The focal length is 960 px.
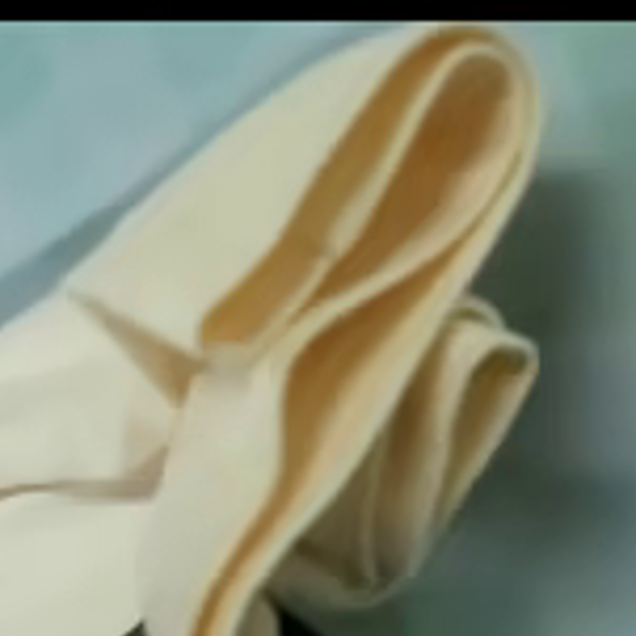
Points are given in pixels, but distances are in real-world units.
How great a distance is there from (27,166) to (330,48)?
0.353ft

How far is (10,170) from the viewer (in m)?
0.249

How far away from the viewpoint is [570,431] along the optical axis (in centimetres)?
15.2

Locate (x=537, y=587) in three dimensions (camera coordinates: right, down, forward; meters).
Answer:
(0.037, 0.045, 0.164)

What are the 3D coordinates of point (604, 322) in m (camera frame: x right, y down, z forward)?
(0.040, 0.001, 0.144)

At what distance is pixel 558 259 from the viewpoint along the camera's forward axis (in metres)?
0.147

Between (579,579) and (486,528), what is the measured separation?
0.017 metres

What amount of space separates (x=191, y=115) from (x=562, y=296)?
0.084 metres

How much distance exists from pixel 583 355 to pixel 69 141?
133 millimetres

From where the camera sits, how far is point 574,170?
142 millimetres

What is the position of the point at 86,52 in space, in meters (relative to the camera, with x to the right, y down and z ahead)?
(-0.050, -0.057, 0.213)

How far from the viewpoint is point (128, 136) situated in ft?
0.688

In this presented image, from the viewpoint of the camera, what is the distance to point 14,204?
0.250 metres

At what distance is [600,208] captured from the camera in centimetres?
14.1

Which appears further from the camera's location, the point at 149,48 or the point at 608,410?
the point at 149,48

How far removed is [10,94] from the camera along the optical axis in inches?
9.44

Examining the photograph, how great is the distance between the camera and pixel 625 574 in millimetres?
152

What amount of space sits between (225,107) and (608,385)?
0.285 feet
